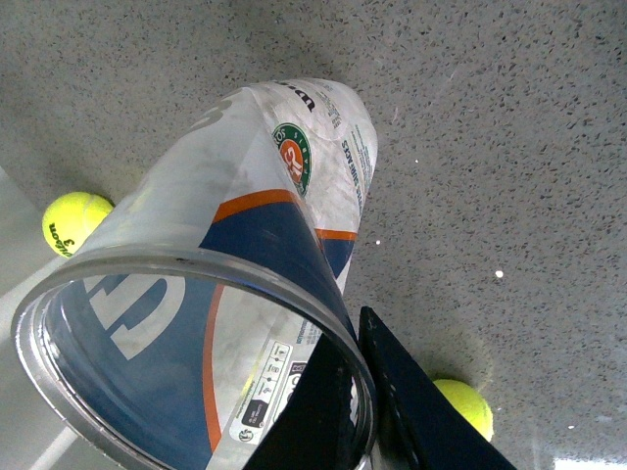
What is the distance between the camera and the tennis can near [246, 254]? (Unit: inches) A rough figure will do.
I'd say 3 in.

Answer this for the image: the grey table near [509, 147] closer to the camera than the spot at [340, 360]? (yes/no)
no

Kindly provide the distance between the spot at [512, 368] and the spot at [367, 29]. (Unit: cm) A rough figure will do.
Roughly 29 cm in a straight line.

